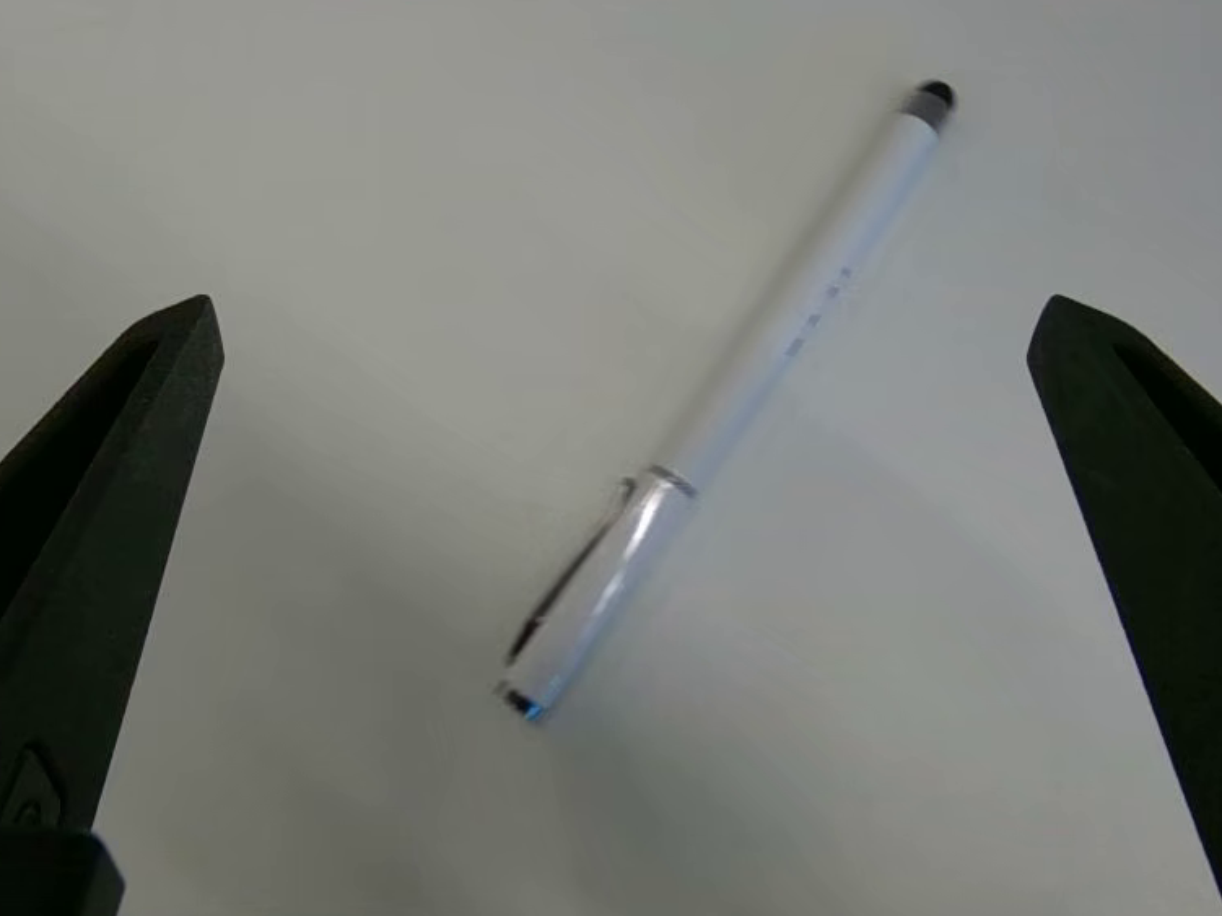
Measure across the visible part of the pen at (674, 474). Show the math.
Real size ≈ 15.7 cm
Edges: (510, 705), (949, 89)
Size in pixels = √((949 - 510)² + (705 - 89)²) = 756 px
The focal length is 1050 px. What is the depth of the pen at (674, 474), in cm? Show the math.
Depth = focal length · real size / size in pixels = 1050 · 15.7 / 756 = 21.8 cm
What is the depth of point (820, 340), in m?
0.211
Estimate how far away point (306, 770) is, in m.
0.187
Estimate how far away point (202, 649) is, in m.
0.193
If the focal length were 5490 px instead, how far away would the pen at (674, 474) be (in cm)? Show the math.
Depth = focal length · real size / size in pixels = 5490 · 15.7 / 756 = 114.0 cm
